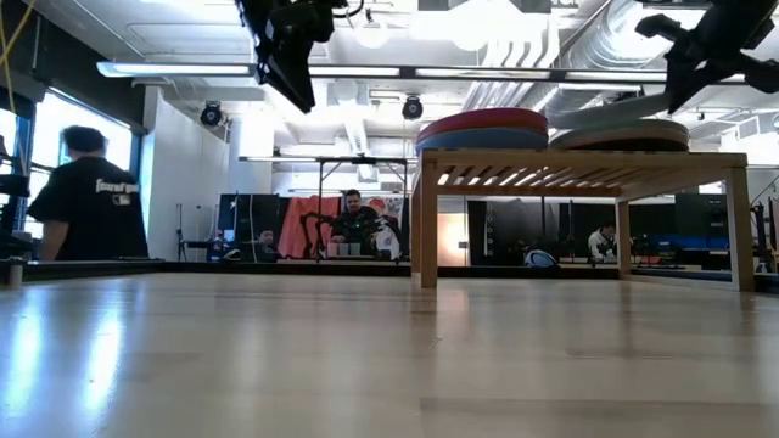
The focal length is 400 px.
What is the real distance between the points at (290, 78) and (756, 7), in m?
0.534
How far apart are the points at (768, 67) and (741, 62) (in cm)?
3.6
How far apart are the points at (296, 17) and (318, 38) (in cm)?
12.8
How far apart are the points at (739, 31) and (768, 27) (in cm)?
8.0
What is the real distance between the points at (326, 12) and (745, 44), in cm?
52.2
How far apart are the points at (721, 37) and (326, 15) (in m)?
0.479
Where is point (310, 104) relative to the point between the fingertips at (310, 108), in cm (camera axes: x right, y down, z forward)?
0.3, -0.2, -1.5
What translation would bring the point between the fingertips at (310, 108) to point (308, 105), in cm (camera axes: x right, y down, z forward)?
0.0, 0.0, -1.7
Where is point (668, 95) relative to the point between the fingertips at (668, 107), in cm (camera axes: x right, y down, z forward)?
-1.2, -1.2, -1.7
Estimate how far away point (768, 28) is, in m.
0.494
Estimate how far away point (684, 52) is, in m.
0.505
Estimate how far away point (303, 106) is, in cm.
54.6
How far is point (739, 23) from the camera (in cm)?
45.0
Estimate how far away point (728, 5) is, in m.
0.448
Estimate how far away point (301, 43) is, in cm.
48.9
